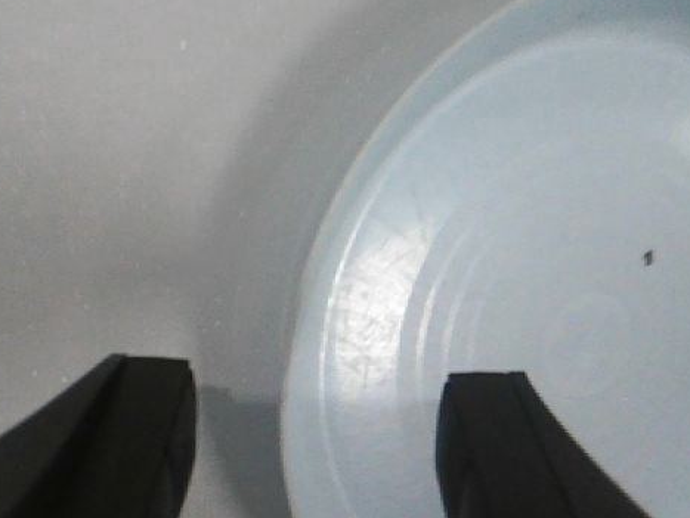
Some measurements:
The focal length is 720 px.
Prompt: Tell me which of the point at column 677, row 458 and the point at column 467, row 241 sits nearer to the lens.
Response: point at column 467, row 241

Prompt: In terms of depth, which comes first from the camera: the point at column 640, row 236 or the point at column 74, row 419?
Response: point at column 74, row 419

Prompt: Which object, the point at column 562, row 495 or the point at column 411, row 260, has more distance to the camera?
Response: point at column 411, row 260

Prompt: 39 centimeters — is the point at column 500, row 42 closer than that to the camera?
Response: Yep.

